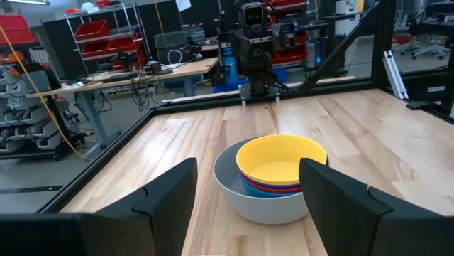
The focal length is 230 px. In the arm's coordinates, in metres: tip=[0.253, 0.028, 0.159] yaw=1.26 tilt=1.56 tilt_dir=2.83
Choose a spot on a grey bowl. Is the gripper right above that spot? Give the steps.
Grey bowl: pixel (282, 210)
Going straight down, the gripper lands: below the picture
Gap right in the picture ≈ 0.032 m
Gap up in the picture ≈ 0.115 m
Picture right, in the arm's axes = (cos(yaw), sin(yaw)) = (cos(1.26), sin(1.26)) = (0.306, 0.952)
Picture up, in the arm's axes = (-sin(yaw), cos(yaw)) = (-0.952, 0.306)
Move = gap right × picture right + gap up × picture up = 0.032 × (0.306, 0.952) + 0.115 × (-0.952, 0.306) = (-0.100, 0.066) m
New position = tip + move = (0.253, 0.028) + (-0.100, 0.066) = (0.153, 0.094) m
Distance to move = √((-0.100)² + 0.066²) = 0.120 m
Lined up (within 0.02 m)? 0.120 ≥ 0.02, so no
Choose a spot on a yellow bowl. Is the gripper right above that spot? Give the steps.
Yellow bowl: pixel (270, 155)
Going straight down, the gripper lands: below the picture
Gap right in the picture ≈ 0.037 m
Gap up in the picture ≈ 0.216 m
Picture right, in the arm's axes = (cos(yaw), sin(yaw)) = (cos(1.26), sin(1.26)) = (0.306, 0.952)
Picture up, in the arm's axes = (-sin(yaw), cos(yaw)) = (-0.952, 0.306)
Move = gap right × picture right + gap up × picture up = 0.037 × (0.306, 0.952) + 0.216 × (-0.952, 0.306) = (-0.194, 0.101) m
New position = tip + move = (0.253, 0.028) + (-0.194, 0.101) = (0.059, 0.129) m
Distance to move = √((-0.194)² + 0.101²) = 0.219 m
Lined up (within 0.02 m)? 0.219 ≥ 0.02, so no
